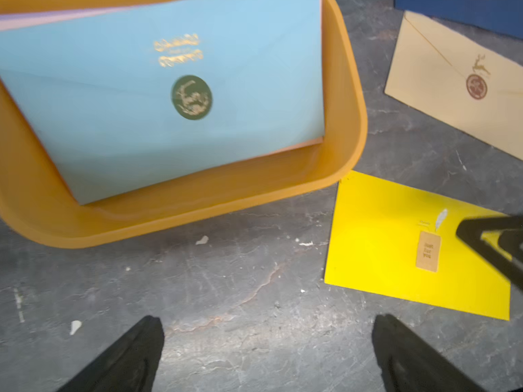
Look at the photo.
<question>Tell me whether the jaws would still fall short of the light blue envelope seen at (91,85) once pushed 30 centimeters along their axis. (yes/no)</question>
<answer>no</answer>
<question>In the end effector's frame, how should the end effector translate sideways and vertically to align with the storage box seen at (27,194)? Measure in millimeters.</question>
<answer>The alignment correction needed for the storage box seen at (27,194) in the gripper frame is 149 millimeters to the left and 24 millimeters up.</answer>
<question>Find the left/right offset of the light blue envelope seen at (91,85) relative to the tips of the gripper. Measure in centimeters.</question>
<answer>The arm's lateral step to align the jaws with the light blue envelope seen at (91,85) is 12 centimeters to the left.</answer>
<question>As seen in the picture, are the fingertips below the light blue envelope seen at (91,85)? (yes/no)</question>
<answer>Yes.</answer>
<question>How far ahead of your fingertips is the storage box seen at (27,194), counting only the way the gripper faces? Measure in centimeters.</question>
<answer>Counting only the direction the gripper points, the storage box seen at (27,194) is ahead of the jaw tips by 7 centimeters.</answer>
